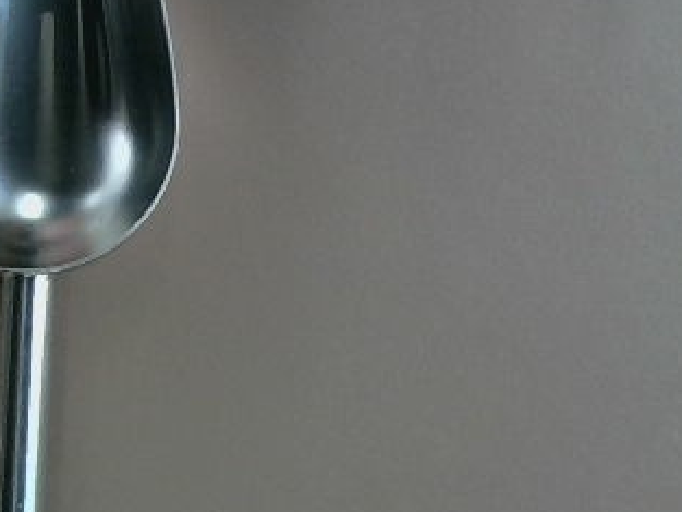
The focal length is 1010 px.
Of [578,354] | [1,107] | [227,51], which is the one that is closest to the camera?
[1,107]

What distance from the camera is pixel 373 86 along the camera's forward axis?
1.245 feet

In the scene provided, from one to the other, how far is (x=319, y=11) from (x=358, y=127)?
45 millimetres

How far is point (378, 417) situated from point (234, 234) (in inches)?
3.51

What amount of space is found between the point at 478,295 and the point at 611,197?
0.208ft

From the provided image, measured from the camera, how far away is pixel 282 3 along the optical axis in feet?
1.223

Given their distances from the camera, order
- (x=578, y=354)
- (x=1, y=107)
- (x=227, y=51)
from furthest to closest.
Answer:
1. (x=578, y=354)
2. (x=227, y=51)
3. (x=1, y=107)

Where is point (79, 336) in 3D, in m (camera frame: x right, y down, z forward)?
(-0.097, 0.030, 0.369)

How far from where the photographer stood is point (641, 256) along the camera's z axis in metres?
0.399

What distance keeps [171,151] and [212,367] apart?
9.0 centimetres

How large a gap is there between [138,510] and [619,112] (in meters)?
0.238

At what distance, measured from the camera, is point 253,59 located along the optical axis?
37.2 cm

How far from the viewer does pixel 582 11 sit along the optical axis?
1.277 ft

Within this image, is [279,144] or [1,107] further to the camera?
[279,144]

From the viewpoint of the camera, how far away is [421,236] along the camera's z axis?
38.6 cm

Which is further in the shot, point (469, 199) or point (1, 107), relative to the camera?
point (469, 199)

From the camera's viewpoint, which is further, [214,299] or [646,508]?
[646,508]

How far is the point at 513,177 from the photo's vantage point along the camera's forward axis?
0.389m

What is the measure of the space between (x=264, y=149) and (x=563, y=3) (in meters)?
0.125

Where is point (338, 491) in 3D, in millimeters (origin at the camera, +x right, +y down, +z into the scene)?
(-1, 90, 387)

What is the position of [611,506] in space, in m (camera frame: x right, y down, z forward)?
(0.105, 0.098, 0.403)

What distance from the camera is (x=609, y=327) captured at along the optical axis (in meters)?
0.399

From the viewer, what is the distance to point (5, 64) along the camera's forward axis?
341mm
